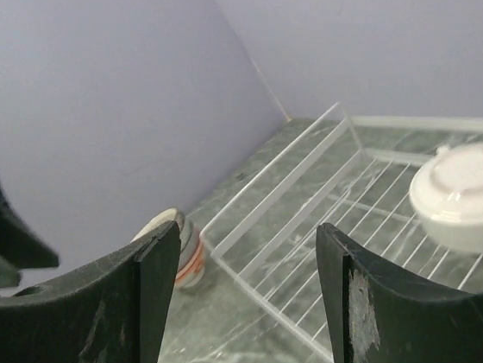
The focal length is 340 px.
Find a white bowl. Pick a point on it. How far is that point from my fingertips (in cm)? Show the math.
Where the fingertips would meet: pixel (253, 225), depth ≈ 14.9 cm
White bowl: pixel (470, 194), depth ≈ 28.5 cm
Ahead = object depth - fingertip depth = 28.5 - 14.9 = 13.6 cm
Right of the fingertips ≈ 18.1 cm
Down from the fingertips ≈ -1.1 cm
Distance = √(ahead² + right² + down²) = √(13.6² + 18.1² + (-1.1)²) = 22.7 cm
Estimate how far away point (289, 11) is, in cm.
58.0
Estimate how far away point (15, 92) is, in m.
0.585
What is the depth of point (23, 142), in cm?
60.4
